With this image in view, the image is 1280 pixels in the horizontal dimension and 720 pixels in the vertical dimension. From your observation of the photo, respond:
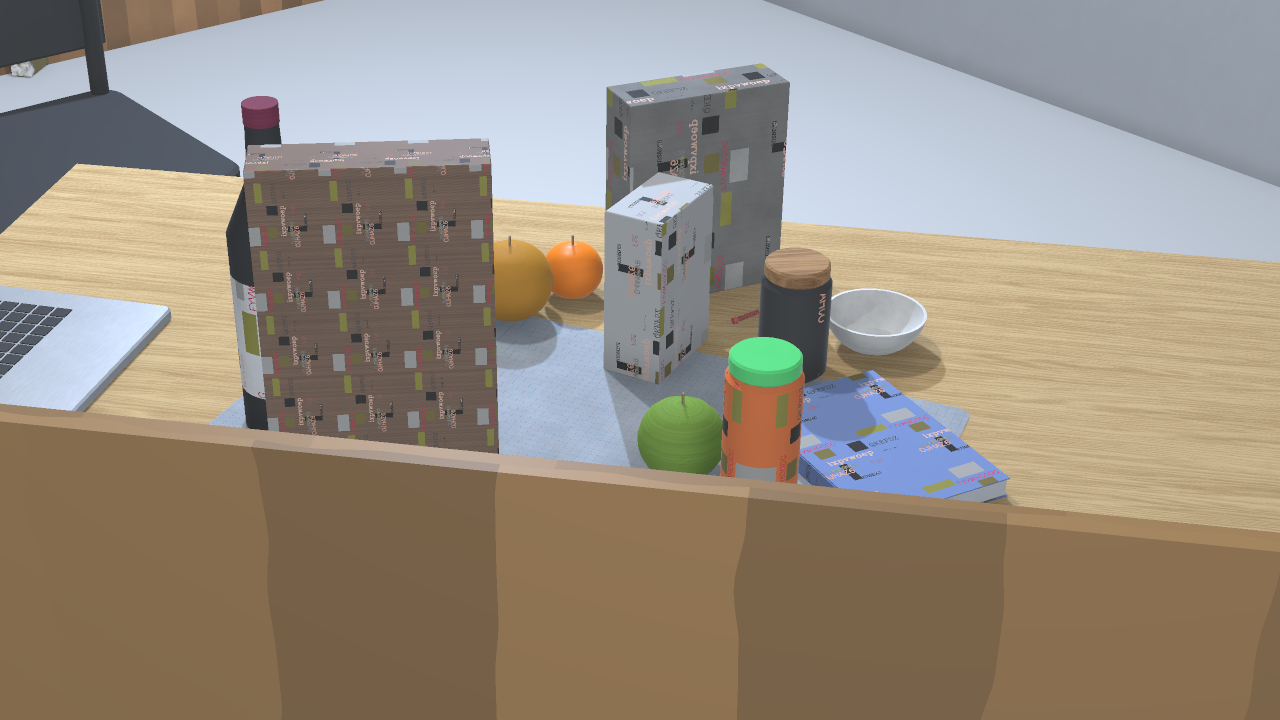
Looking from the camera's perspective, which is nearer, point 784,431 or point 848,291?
point 784,431

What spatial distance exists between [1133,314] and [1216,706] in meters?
0.80

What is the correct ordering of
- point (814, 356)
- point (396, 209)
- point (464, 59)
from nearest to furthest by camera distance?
point (396, 209)
point (814, 356)
point (464, 59)

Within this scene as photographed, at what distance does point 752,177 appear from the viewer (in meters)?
1.81

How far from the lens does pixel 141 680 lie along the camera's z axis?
121.7cm

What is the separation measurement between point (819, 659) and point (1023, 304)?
815mm

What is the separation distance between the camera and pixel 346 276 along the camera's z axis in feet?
4.65

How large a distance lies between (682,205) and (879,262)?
35.2 cm

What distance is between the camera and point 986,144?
3866 millimetres

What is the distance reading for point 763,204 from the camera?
1831 mm

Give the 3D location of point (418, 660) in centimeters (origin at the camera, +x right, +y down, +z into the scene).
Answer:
(-14.3, 19.4, 117.0)

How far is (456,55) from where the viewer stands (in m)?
4.29

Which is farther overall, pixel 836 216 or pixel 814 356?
pixel 836 216

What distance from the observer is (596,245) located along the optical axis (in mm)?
1948

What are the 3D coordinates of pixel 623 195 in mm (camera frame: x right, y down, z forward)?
(-16, -161, 1773)

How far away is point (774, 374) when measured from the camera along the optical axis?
141.6 centimetres

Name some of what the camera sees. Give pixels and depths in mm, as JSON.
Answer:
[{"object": "box", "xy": [657, 276], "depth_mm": 1637}]

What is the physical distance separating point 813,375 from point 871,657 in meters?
0.60
